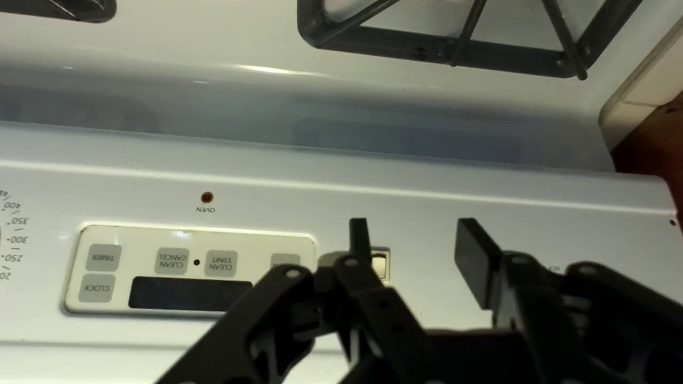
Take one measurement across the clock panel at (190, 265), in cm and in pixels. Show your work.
Physical size ≈ 5.2 cm
Opposite edges: (188, 315), (192, 229)
Size in pixels = √((192 - 188)² + (315 - 229)²) = 86 px
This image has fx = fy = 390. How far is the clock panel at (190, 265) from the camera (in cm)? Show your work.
Distance = focal length × physical size / size in pixels = 390 × 5.2 / 86 = 23.6 cm
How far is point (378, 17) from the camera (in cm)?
32.8
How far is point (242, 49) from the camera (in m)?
0.34
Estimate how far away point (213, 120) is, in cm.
37.8
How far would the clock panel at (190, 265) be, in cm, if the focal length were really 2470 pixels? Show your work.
Distance = focal length × physical size / size in pixels = 2470 × 5.2 / 86 = 149.3 cm
